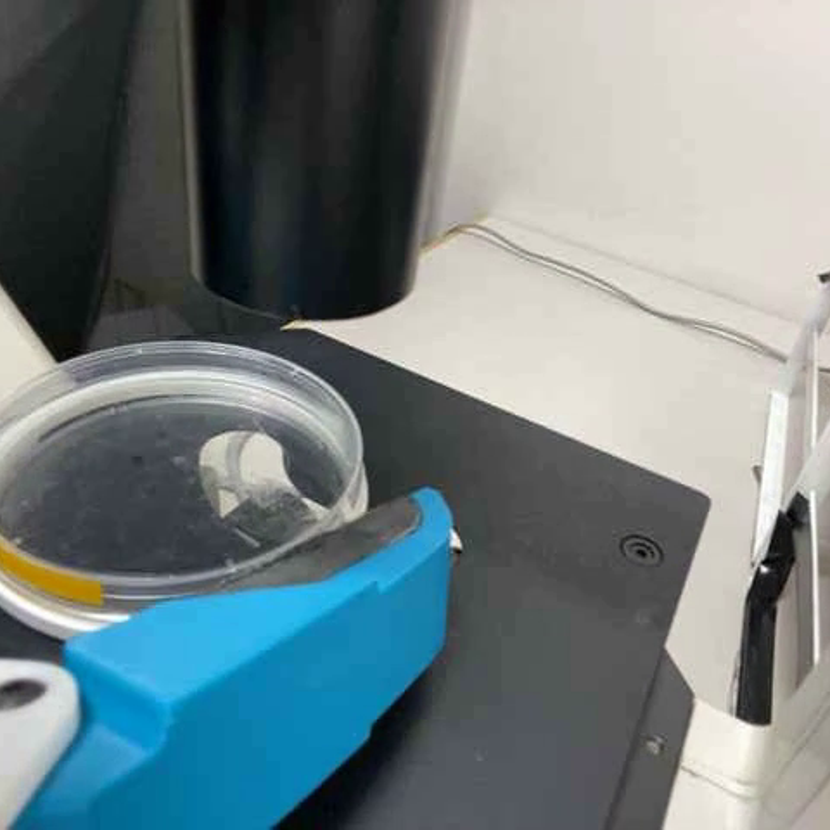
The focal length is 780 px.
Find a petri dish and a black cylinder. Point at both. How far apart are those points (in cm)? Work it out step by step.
Petri dish: pixel (146, 474), depth: about 20.1 cm
Black cylinder: pixel (308, 94), depth: about 12.4 cm
Difference across the image: about 8.7 cm
Depth difference = 20.1 - 12.4 = 7.7 cm
Distance = sqrt(difference across the image^2 + depth difference^2) = sqrt(8.7^2 + 7.7^2) = 11.6 cm
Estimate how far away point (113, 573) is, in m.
0.166
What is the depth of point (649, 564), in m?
0.219
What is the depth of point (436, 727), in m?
0.172
